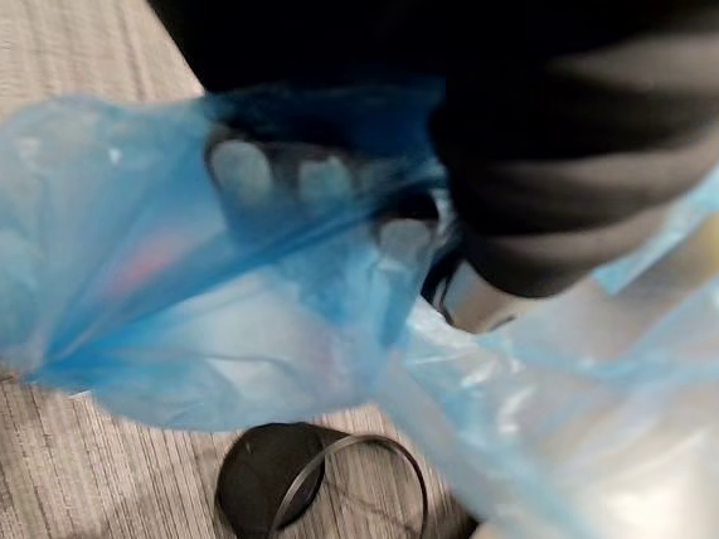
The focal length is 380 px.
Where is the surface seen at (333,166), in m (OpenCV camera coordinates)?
(-0.008, -0.029, 0.112)

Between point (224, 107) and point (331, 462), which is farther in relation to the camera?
point (331, 462)

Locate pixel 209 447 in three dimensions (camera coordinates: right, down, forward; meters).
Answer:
(-0.218, 0.260, 0.549)

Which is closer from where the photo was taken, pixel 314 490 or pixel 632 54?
pixel 632 54

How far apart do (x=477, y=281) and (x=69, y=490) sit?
23.09 inches

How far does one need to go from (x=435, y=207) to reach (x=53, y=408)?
0.554 m

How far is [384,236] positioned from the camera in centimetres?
11.3

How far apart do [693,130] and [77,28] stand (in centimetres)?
69.0

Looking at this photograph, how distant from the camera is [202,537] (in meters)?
0.529

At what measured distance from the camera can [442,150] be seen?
68mm

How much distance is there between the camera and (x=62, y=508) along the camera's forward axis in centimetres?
44.6

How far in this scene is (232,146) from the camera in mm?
115

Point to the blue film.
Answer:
(189, 320)

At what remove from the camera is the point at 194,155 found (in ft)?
0.455

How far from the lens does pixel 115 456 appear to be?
48.4 cm

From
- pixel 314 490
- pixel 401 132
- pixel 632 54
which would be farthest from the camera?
pixel 314 490

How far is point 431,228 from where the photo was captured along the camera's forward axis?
100 mm
